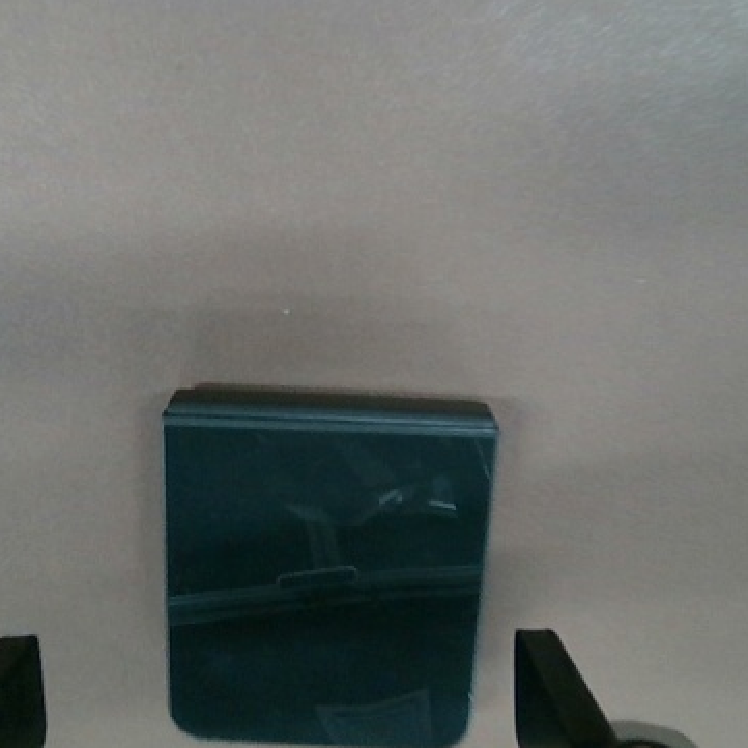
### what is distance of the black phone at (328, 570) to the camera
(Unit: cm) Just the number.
17.6

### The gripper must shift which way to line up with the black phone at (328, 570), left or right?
right

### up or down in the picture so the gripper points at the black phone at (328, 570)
up

